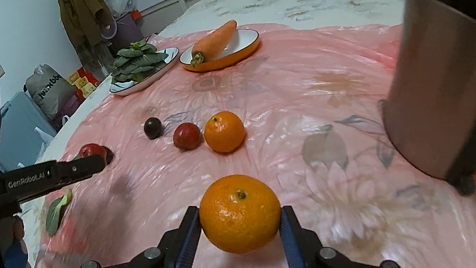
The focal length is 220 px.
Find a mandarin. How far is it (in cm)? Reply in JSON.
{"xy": [240, 218], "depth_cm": 9.9}
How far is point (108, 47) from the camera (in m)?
1.586
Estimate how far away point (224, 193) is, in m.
0.106
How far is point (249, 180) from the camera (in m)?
0.114
